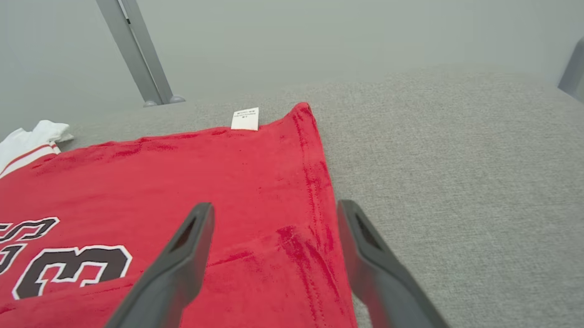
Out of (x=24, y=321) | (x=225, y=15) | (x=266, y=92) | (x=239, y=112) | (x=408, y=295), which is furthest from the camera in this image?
(x=225, y=15)

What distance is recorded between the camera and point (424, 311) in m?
0.067

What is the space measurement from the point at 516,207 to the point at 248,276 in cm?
18.0

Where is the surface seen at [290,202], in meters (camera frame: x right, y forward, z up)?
(-0.001, 0.221, -0.028)

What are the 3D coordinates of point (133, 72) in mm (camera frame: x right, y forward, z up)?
(-362, 690, 210)

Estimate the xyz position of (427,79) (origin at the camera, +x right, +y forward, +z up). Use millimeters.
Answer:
(154, 375, 97)

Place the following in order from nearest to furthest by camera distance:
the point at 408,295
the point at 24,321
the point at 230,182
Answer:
the point at 408,295 < the point at 24,321 < the point at 230,182

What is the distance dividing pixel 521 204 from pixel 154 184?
27.0 centimetres

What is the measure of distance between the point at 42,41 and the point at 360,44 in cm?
68.6

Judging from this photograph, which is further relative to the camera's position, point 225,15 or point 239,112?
point 225,15

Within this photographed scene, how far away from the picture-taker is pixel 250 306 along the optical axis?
164 mm

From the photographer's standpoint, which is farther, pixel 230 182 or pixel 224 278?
pixel 230 182

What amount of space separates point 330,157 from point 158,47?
0.566 metres

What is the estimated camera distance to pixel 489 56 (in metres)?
0.739

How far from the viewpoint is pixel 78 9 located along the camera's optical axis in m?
0.600

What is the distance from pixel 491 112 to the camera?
0.305m

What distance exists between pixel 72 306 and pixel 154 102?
25.65 inches

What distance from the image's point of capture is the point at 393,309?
6.9cm

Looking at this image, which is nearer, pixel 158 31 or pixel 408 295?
pixel 408 295

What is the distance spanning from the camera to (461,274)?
177 mm

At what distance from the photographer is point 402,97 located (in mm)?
342

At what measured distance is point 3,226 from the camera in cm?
23.2
